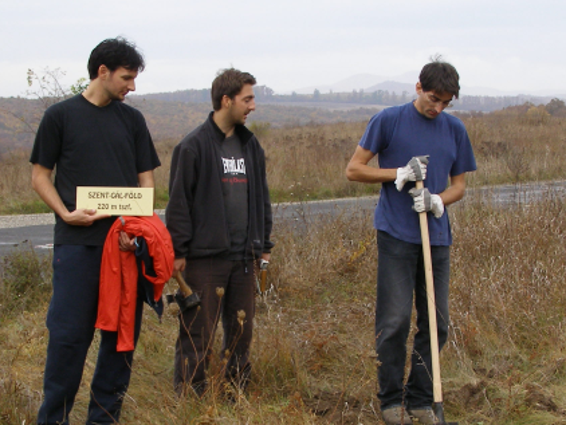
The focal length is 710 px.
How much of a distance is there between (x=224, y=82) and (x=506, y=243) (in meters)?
3.88

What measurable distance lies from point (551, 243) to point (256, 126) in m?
22.3

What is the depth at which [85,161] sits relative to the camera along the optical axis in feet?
11.9

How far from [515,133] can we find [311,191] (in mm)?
10255

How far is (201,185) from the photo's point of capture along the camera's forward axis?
12.8ft

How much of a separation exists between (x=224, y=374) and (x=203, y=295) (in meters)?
0.50

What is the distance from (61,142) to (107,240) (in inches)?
21.6

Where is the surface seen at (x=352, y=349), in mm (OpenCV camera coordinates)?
(511, 1012, 5183)

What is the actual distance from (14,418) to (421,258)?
242 centimetres

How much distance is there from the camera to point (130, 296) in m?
3.63

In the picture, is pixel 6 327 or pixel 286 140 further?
pixel 286 140

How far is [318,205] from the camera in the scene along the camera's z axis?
1322 cm

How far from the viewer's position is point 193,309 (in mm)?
3941

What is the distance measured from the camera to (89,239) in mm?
3602

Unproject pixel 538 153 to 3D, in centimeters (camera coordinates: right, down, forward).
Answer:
(640, -147, 1793)

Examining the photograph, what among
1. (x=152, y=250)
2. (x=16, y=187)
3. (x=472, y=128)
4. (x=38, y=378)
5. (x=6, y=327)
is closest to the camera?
(x=152, y=250)

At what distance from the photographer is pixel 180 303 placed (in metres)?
3.88

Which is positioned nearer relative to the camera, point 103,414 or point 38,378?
point 103,414

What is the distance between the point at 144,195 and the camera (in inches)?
145

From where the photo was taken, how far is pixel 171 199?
3.85 metres

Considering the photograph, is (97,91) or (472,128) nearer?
(97,91)

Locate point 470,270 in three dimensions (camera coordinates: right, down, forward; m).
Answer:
(1.65, 0.51, 6.25)

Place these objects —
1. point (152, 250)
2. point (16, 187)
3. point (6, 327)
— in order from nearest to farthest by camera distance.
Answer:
point (152, 250), point (6, 327), point (16, 187)
